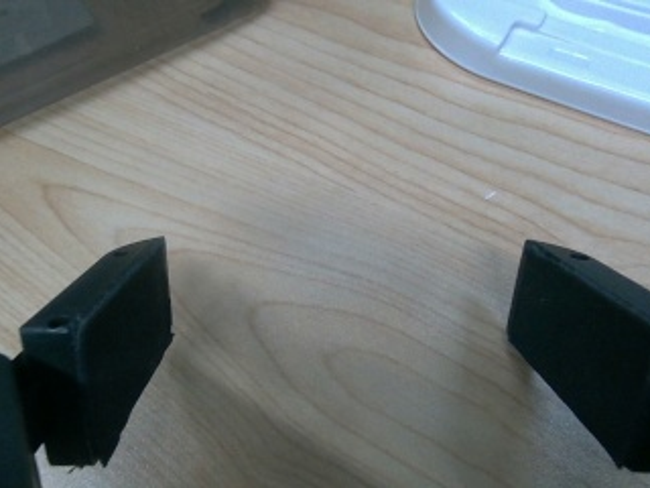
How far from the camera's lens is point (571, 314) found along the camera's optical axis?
7.8cm

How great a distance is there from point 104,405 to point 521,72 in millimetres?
145

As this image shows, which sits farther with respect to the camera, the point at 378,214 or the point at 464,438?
the point at 378,214

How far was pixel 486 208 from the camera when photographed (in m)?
0.123

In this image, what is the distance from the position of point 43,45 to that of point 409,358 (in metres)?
0.169

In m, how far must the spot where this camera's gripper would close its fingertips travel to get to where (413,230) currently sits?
0.025

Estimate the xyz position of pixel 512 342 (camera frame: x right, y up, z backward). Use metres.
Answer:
(0.043, -0.023, -0.104)

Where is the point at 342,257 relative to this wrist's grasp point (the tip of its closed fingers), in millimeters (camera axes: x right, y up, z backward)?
(3, 3, -3)

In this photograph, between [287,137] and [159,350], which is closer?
[159,350]

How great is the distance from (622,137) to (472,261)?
66mm

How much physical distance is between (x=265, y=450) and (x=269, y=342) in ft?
0.076

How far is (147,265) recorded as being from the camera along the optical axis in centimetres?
7.5

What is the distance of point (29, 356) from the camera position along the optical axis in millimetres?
55

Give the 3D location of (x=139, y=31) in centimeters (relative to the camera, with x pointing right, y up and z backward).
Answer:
(-7.0, 8.0, -16.1)

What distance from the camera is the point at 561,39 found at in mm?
143

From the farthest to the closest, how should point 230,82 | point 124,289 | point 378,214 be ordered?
point 230,82
point 378,214
point 124,289

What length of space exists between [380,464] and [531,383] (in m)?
0.038

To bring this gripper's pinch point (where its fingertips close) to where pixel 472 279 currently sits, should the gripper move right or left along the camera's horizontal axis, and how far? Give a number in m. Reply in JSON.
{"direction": "right", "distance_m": 0.035}

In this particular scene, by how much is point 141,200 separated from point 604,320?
112 millimetres

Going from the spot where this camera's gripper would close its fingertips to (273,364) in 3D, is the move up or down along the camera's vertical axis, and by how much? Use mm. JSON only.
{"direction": "down", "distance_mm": 21}

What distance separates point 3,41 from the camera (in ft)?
0.517

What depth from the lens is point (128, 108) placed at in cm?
14.2

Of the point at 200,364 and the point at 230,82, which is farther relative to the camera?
the point at 230,82

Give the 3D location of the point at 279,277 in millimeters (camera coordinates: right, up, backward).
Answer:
(-12, -9, -112)

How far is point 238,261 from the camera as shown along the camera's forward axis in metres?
0.114

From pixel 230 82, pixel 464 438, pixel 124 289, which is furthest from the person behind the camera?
pixel 230 82

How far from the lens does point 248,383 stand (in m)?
0.099
